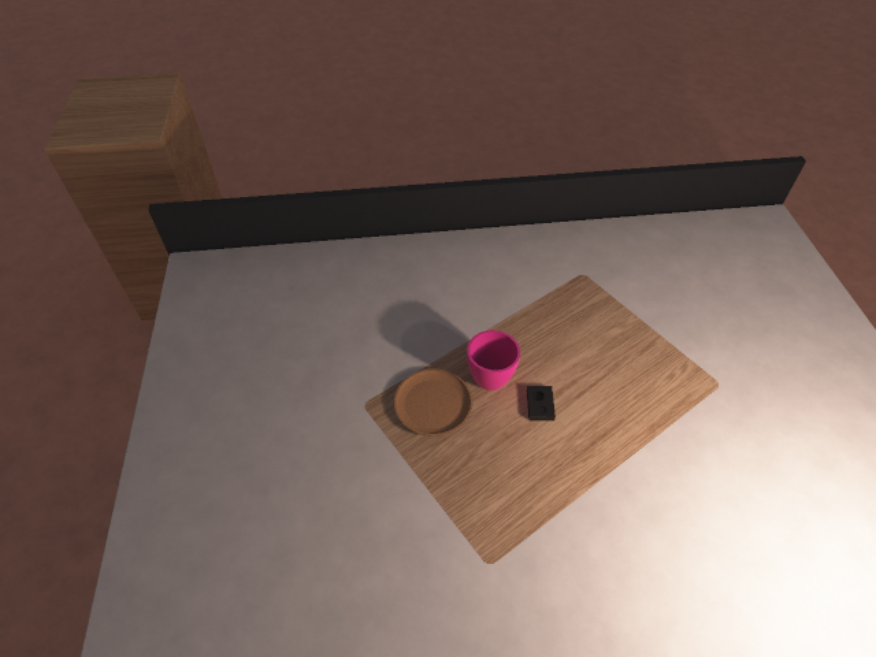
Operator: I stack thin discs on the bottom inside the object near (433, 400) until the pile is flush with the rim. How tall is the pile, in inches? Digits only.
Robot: 0.4
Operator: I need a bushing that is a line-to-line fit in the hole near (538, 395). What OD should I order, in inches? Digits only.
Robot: 0.9
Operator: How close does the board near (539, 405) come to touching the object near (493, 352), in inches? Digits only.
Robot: 1.4
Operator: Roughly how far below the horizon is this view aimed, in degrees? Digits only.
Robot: 51
